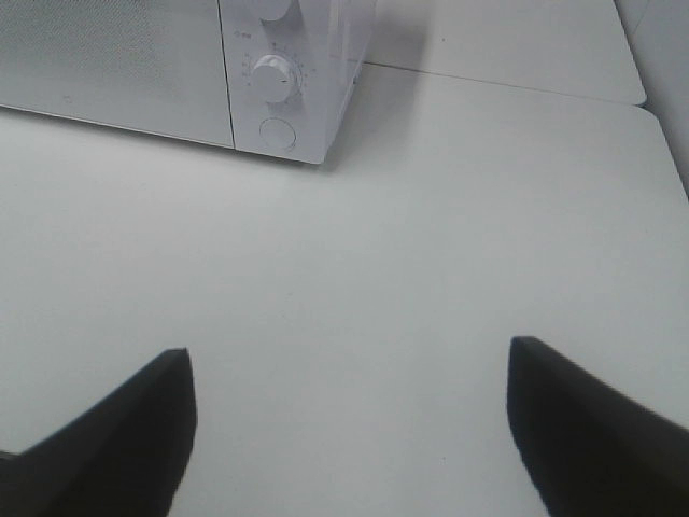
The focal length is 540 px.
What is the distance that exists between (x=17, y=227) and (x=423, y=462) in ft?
1.276

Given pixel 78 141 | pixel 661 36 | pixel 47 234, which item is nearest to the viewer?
pixel 47 234

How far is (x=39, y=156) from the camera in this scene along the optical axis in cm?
53.9

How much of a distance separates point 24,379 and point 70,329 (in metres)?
0.046

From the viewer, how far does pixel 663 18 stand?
71.2cm

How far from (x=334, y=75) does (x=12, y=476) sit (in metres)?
0.463

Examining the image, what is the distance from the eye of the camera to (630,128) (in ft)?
2.102

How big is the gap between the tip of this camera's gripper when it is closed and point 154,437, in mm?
42

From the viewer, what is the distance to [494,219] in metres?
0.518

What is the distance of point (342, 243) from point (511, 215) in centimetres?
17.1

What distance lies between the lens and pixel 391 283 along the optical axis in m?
0.455

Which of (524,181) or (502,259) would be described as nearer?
(502,259)

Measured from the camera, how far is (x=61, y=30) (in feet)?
1.593

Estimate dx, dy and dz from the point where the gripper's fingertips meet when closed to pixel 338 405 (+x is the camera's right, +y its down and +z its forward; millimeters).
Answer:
(-5, 85, 256)

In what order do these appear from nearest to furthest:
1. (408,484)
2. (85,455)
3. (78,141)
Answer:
1. (85,455)
2. (408,484)
3. (78,141)

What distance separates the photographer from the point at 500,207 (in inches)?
20.89

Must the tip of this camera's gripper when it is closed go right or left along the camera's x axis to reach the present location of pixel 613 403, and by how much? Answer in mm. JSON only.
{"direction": "right", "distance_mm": 44}

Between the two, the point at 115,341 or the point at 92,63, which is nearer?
the point at 115,341

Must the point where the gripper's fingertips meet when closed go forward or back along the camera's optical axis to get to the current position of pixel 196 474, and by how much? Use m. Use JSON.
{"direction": "forward", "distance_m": 0.220}

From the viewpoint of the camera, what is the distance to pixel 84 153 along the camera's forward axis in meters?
0.547

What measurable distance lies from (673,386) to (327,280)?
10.77 inches

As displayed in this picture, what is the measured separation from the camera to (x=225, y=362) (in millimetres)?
395

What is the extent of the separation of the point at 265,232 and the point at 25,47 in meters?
0.285

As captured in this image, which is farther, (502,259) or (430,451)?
(502,259)

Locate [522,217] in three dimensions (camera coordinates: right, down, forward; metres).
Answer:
(0.172, -0.021, 0.523)

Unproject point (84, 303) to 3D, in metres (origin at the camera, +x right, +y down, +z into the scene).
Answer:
(-0.203, 0.051, 0.424)

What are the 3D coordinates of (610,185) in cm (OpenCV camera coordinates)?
(27.6, -5.5, 56.4)
